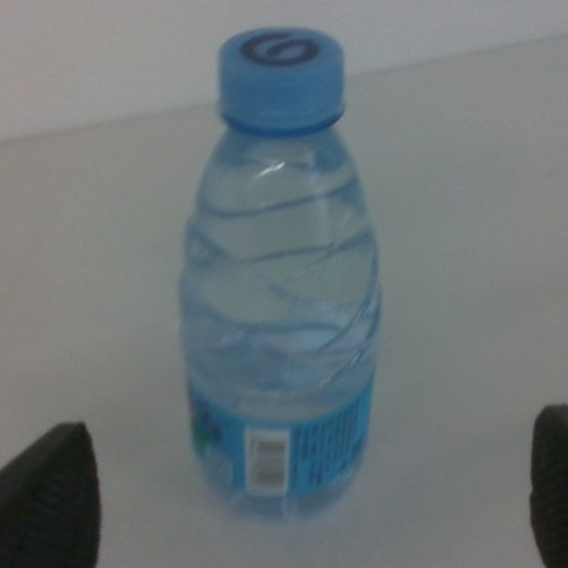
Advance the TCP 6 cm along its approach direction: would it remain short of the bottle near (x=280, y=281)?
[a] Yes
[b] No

[a]

